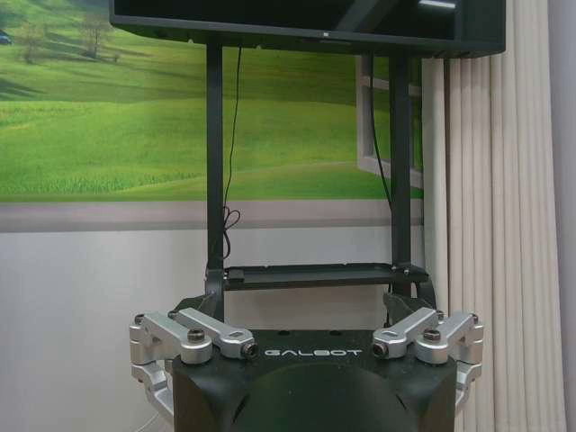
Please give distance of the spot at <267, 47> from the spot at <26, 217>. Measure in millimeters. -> ~807mm.
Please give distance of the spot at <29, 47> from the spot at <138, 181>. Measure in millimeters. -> ~470mm.
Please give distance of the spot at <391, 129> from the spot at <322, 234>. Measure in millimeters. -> ~365mm.
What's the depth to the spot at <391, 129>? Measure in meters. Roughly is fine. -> ~1.00m.
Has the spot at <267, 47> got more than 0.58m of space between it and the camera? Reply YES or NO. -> YES.
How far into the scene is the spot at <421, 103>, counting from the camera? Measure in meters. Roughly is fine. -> ~1.09m.
